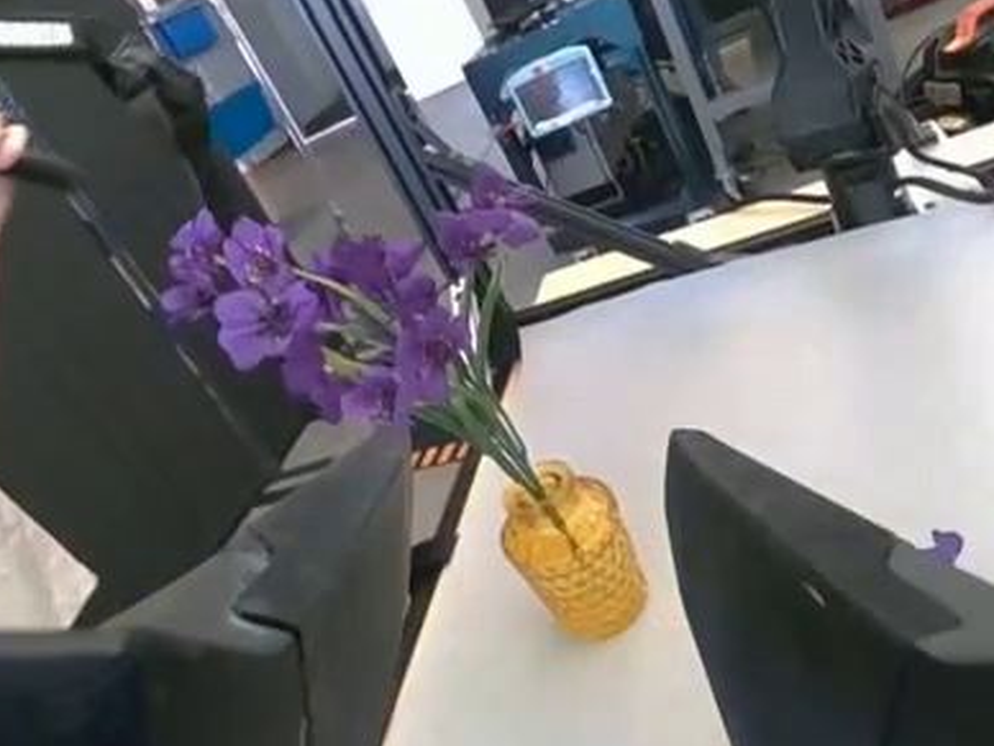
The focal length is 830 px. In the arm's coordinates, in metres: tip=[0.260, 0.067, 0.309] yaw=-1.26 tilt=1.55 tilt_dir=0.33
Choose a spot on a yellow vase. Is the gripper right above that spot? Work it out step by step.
Yellow vase: at (585, 578)
Going straight down, the gripper lands: below the picture
Offset right in the picture ≈ -0.074 m
Offset up in the picture ≈ 0.301 m
Picture right, in the arm's axes = (cos(yaw), sin(yaw)) = (cos(-1.26), sin(-1.26)) = (0.306, -0.952)
Picture up, in the arm's axes = (-sin(yaw), cos(yaw)) = (0.952, 0.306)
Move = offset right × picture right + offset up × picture up = -0.074 × (0.306, -0.952) + 0.301 × (0.952, 0.306) = (0.264, 0.163) m
Goal = tip + move = (0.260, 0.067) + (0.264, 0.163) = (0.524, 0.230) m
Length of the move = √(0.264² + 0.163²) = 0.310 m
Lined up (within 0.02 m)? 0.310 ≥ 0.02, so no
